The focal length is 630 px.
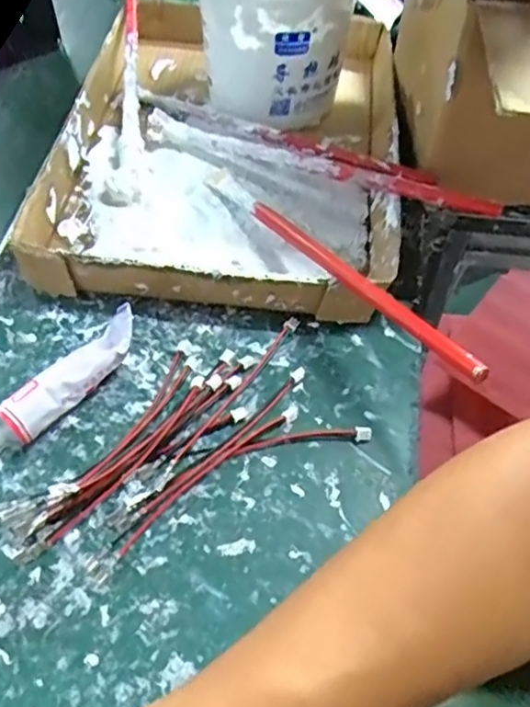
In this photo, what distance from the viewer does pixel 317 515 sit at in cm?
32.4

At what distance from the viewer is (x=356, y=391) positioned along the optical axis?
0.37 meters

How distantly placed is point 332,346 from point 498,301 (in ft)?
2.08

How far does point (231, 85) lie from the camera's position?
496 millimetres

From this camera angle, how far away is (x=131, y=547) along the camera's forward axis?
0.31m

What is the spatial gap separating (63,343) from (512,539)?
27.8cm

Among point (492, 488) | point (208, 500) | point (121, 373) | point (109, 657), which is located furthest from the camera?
point (121, 373)

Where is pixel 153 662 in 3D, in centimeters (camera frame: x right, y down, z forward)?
(-5.0, 14.0, 28.4)

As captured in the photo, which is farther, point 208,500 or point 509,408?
point 509,408

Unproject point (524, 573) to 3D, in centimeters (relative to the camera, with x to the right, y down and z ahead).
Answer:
(8.6, 7.2, 20.9)

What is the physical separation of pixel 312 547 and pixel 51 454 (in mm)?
148

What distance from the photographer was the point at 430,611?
8.04 inches

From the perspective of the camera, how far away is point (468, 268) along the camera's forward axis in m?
0.51

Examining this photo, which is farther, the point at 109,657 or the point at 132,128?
the point at 132,128

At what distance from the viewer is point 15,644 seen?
287 mm

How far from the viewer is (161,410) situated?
35.9 cm

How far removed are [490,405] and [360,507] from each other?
0.63 m

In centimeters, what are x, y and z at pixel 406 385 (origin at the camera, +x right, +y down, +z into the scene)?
(8.3, 1.9, 37.4)

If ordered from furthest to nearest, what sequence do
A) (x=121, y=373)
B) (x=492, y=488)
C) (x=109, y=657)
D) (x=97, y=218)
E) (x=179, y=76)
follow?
(x=179, y=76), (x=97, y=218), (x=121, y=373), (x=109, y=657), (x=492, y=488)

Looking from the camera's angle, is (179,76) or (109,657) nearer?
(109,657)

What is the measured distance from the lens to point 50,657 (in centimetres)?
28.4

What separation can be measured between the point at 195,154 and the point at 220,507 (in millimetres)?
289

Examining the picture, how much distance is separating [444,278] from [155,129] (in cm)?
25.9
